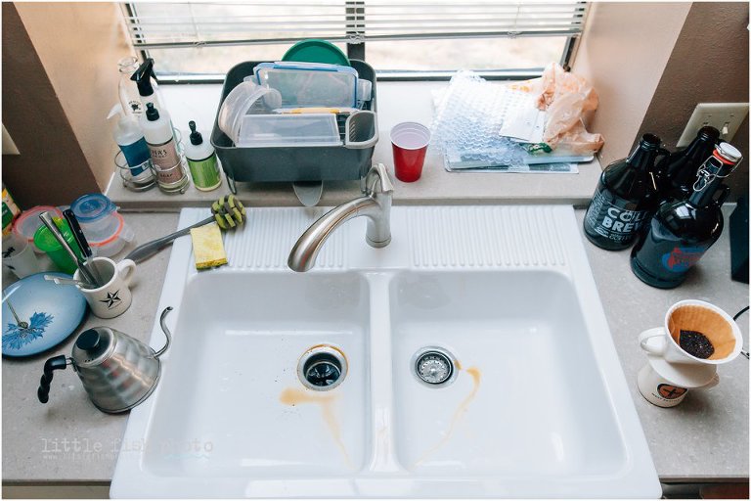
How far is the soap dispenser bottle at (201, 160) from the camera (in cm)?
107.8
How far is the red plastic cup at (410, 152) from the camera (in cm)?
115.0
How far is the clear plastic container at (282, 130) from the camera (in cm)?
102.2
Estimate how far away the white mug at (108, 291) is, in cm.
91.7
